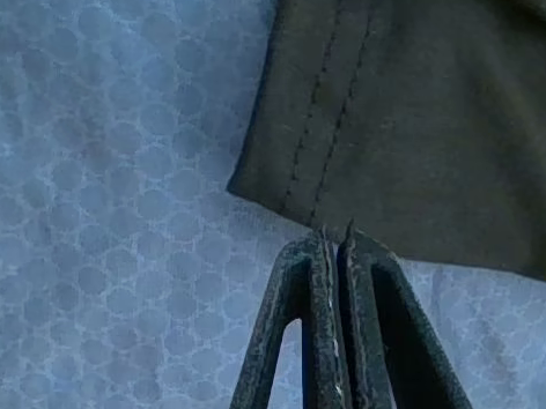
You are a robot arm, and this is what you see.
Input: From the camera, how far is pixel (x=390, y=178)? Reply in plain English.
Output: The camera is 168 millimeters from pixel (x=390, y=178).
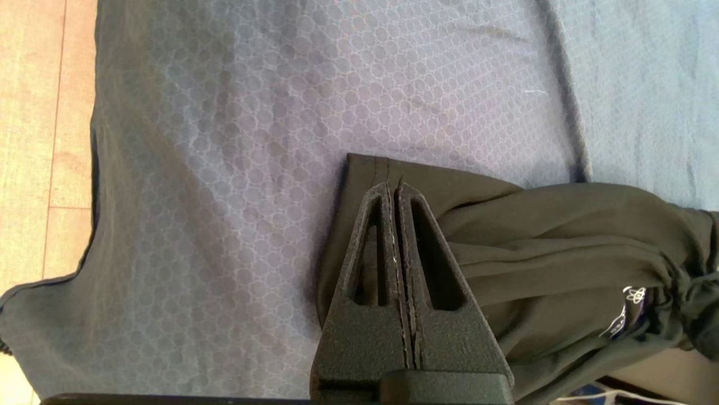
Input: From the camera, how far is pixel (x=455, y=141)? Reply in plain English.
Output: The camera is 209 millimeters from pixel (x=455, y=141).
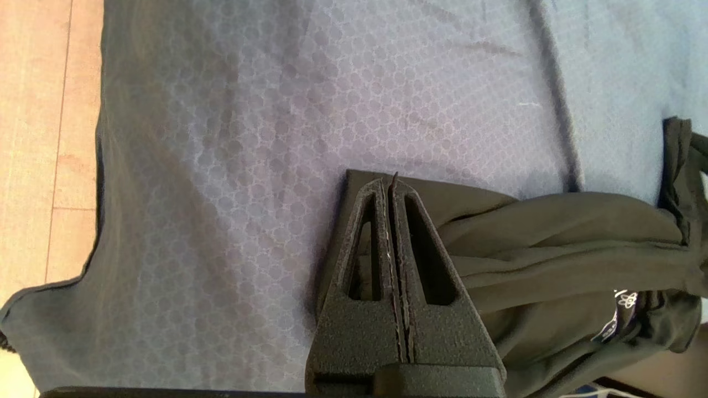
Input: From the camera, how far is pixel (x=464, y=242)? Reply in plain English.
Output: The camera is 211 millimeters from pixel (x=464, y=242).
